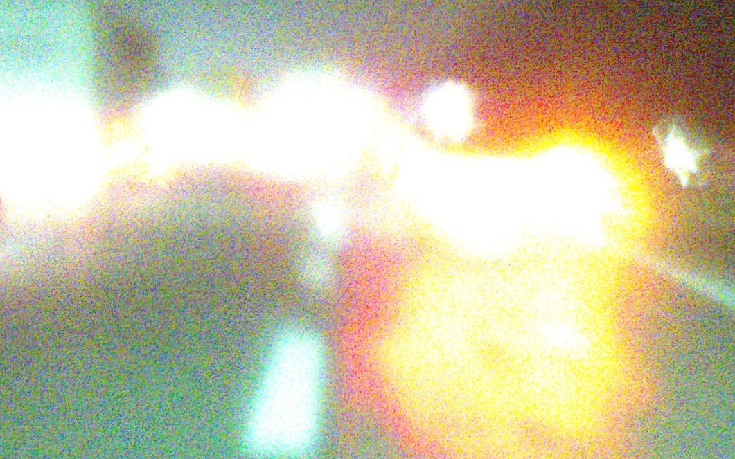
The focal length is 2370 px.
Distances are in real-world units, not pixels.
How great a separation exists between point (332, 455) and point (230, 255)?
1280cm

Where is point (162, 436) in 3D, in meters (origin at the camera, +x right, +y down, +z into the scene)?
(-1.02, 1.02, 11.89)

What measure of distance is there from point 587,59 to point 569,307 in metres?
2.50

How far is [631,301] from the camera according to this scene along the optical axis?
23.9 metres

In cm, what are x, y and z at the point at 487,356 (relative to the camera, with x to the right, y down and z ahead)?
(121, 128, 2394)

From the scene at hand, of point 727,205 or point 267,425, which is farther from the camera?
point 727,205

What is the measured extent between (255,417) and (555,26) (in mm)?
12051

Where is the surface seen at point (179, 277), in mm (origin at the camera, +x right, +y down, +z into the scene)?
(-1879, 485, 23885)

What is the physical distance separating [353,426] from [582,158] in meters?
12.3

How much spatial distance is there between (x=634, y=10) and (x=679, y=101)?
1.03 m

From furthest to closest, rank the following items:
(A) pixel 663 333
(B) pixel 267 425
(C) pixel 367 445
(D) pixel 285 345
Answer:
1. (A) pixel 663 333
2. (D) pixel 285 345
3. (B) pixel 267 425
4. (C) pixel 367 445

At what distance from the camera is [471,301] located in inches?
951

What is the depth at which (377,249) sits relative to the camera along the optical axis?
78.8 feet

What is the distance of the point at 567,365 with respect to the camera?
952 inches

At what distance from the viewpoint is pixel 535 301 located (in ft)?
79.1

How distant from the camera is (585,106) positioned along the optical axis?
78.2 ft

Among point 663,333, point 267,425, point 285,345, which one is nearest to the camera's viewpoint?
point 267,425

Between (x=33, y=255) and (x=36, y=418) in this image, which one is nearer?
(x=36, y=418)

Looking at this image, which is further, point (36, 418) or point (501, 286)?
point (501, 286)

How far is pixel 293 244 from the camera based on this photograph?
942 inches

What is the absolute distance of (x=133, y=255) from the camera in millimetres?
24006

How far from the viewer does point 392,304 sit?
23879mm

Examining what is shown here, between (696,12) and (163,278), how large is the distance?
19.6 feet
